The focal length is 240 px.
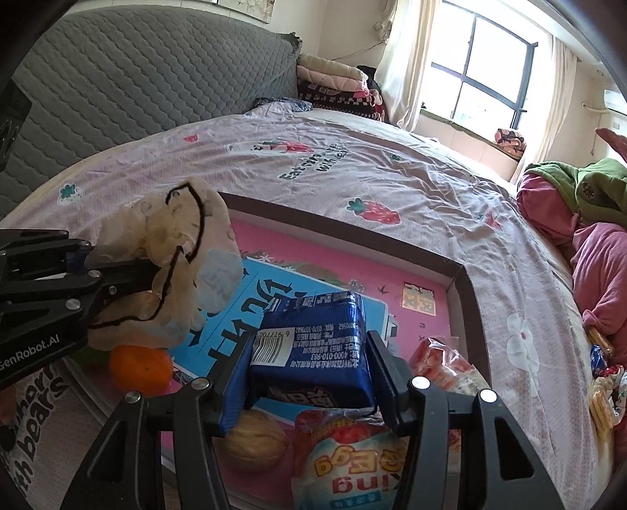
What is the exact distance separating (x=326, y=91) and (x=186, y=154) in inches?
58.59

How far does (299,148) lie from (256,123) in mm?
263

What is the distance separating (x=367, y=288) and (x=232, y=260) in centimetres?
12.1

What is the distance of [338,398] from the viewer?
8.3 centimetres

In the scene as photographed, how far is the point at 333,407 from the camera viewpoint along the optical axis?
8.6cm

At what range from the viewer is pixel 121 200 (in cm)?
24.2

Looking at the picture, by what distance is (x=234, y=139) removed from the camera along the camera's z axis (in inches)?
17.79

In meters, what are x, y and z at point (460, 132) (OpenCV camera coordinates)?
(1.599, -1.523, 1.871)

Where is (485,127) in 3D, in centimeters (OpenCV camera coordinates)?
(228.1, -193.1, 207.8)

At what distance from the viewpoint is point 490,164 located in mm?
1912

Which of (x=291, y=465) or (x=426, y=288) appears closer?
(x=291, y=465)

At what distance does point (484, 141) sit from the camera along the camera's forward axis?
1.797 meters

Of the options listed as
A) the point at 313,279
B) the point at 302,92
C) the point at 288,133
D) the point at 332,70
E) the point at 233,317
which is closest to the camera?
the point at 233,317

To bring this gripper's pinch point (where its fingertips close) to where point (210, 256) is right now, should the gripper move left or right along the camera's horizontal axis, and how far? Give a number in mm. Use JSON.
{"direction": "left", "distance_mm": 49}

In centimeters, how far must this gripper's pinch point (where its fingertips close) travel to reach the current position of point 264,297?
6.3

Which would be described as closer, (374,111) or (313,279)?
(313,279)

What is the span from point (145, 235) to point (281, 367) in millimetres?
93

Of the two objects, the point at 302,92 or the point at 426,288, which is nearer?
the point at 426,288

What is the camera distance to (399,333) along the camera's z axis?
168 millimetres

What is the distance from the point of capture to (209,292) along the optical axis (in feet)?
0.382

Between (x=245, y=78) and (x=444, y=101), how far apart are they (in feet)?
8.896

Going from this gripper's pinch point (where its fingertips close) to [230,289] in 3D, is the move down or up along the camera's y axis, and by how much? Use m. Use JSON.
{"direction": "up", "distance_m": 0.028}

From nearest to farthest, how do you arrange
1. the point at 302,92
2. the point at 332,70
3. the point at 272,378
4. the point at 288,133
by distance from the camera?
the point at 272,378 < the point at 288,133 < the point at 332,70 < the point at 302,92

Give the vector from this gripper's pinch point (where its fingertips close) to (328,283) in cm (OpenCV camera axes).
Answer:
(1.4, -2.9, 6.8)

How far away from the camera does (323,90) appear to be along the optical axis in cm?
134.3

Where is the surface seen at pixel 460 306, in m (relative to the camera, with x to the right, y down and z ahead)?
(0.130, 0.027, 0.180)

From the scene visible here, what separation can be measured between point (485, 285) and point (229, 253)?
27.4 cm
